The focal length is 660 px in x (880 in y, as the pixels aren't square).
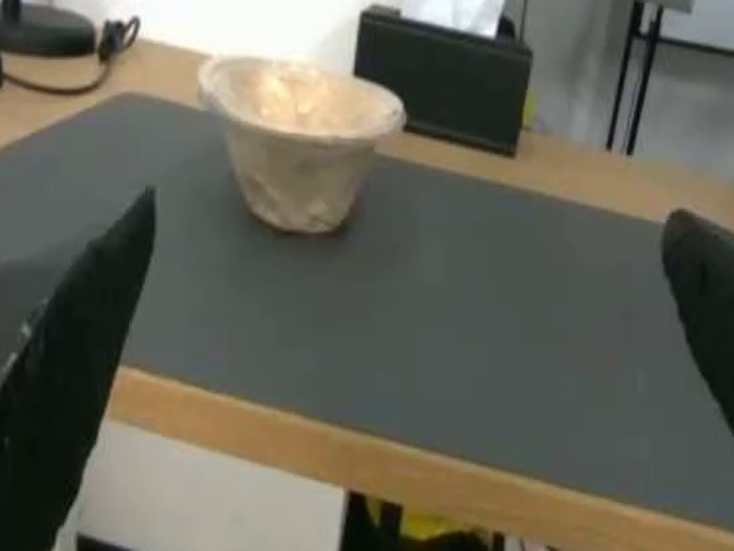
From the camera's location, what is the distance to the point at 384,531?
1.401 metres

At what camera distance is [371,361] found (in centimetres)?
35.8

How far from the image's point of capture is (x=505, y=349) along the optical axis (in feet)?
1.292

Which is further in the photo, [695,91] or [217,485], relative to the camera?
[695,91]

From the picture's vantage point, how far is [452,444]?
1.037 ft

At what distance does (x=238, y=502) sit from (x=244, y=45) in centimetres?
59.8

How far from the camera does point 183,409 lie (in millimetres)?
317

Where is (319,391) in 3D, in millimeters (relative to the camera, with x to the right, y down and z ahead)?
(-24, 43, 330)

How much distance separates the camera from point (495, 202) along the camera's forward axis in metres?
0.604

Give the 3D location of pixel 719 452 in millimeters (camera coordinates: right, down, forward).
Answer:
(185, 69, 350)

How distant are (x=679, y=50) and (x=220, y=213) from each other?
9.155 ft

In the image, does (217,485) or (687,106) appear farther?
(687,106)

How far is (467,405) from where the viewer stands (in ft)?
1.122

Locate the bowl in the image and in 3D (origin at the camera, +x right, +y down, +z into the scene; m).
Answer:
[299, 139], at (-0.041, -0.062, 0.394)

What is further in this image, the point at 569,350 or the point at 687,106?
the point at 687,106

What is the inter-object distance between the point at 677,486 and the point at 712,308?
241 millimetres

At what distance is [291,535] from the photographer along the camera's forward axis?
1172mm

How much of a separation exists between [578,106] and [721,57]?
598 millimetres
